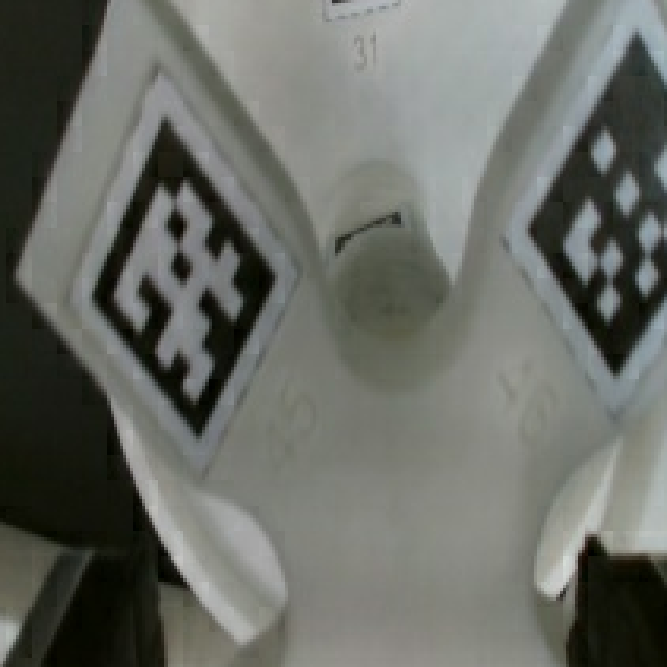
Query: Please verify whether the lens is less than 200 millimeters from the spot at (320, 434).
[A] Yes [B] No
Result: [A] Yes
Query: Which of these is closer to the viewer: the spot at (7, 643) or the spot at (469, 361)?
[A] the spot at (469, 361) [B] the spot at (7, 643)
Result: [A] the spot at (469, 361)
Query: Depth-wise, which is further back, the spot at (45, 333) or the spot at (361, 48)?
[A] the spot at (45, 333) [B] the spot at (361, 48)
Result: [A] the spot at (45, 333)
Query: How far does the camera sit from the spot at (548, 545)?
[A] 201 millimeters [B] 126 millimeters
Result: [A] 201 millimeters
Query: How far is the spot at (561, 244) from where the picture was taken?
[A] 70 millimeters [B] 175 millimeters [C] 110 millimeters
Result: [A] 70 millimeters
